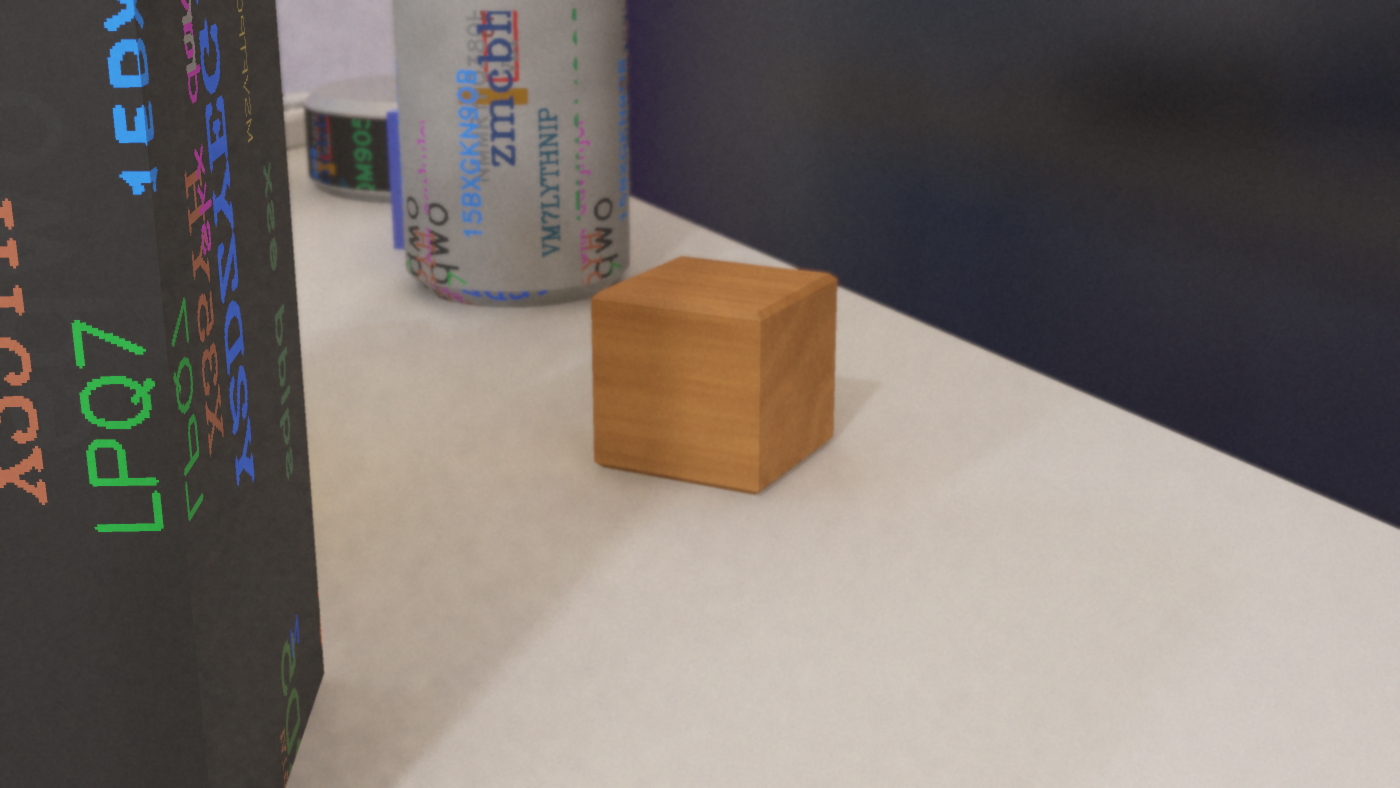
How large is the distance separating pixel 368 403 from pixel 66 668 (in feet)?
0.689

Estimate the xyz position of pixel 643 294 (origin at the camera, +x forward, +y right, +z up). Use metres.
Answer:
(0.339, -0.011, 0.019)

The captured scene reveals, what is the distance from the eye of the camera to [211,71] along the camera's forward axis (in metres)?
0.196

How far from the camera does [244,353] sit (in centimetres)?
21.1

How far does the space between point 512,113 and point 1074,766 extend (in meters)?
0.264

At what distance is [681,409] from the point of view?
339 millimetres

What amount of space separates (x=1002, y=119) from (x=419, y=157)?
0.238m

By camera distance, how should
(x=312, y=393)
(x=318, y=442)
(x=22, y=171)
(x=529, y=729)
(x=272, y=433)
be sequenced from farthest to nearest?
(x=312, y=393), (x=318, y=442), (x=529, y=729), (x=272, y=433), (x=22, y=171)

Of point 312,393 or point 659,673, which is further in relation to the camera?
point 312,393

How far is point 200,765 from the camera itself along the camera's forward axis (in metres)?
0.189

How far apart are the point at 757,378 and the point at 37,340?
0.174 metres

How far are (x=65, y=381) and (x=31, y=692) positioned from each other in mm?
35

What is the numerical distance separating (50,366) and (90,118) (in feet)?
0.084

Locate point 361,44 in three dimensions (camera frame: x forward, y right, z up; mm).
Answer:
(3664, -709, 733)

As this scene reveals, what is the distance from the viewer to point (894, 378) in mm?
411

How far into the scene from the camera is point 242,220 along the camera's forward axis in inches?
8.31

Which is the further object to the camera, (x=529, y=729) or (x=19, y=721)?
(x=529, y=729)

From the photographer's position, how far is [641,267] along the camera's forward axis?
1.694 feet

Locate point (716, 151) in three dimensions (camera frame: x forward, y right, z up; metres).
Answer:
(0.819, 0.008, 0.114)

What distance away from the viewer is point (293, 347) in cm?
24.3

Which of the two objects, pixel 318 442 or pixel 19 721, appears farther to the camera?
pixel 318 442

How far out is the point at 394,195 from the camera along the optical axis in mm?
533

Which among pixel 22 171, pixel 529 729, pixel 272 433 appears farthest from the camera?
pixel 529 729
